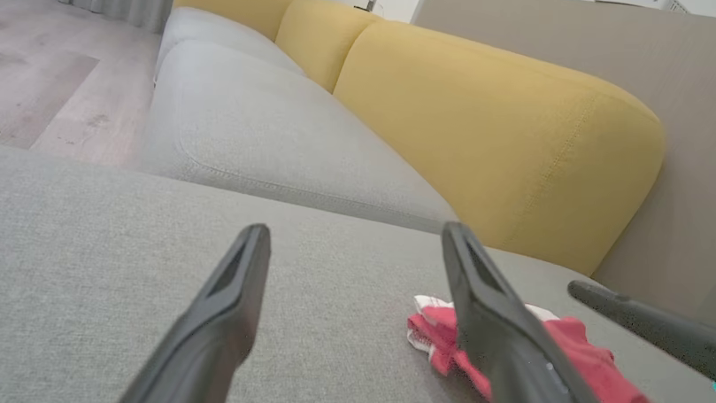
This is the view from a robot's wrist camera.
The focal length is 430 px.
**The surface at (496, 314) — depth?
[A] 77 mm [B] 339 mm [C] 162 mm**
[A] 77 mm

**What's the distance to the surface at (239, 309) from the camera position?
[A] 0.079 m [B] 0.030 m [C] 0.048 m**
[A] 0.079 m

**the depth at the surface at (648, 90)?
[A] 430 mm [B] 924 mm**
[B] 924 mm

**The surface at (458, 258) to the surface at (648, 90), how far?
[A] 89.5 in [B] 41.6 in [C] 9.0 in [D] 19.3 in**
[B] 41.6 in

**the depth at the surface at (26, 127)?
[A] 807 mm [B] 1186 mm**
[B] 1186 mm

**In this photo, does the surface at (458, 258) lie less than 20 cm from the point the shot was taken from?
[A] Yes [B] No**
[A] Yes

